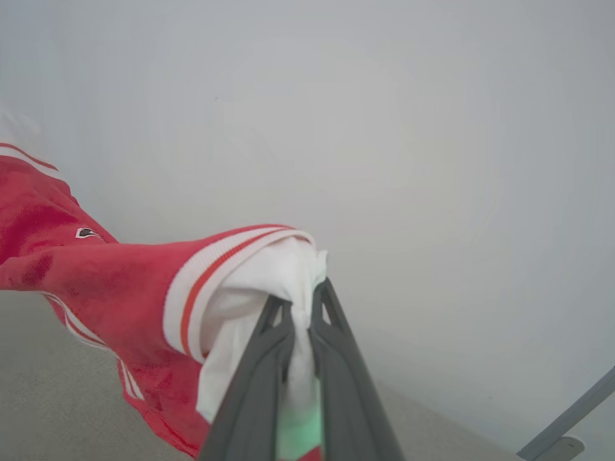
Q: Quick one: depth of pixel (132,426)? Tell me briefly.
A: It's about 39 cm away.
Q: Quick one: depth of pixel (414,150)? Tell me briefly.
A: It's about 47 cm away.
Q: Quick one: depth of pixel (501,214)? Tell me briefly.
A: It's about 46 cm away.
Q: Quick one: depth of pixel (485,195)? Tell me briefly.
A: It's about 46 cm away.
